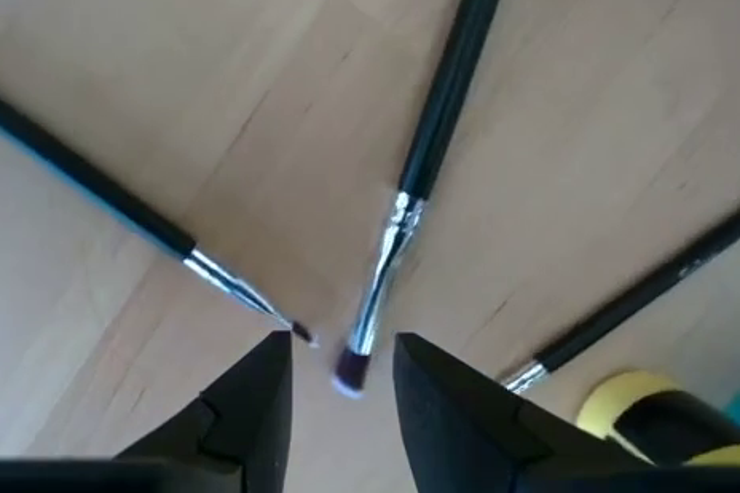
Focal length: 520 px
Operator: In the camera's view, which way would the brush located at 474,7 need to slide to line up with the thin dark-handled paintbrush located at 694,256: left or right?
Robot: right
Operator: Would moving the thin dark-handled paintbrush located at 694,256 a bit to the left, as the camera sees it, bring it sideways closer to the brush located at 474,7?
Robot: yes
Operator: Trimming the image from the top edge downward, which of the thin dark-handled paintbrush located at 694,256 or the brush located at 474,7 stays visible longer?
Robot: the thin dark-handled paintbrush
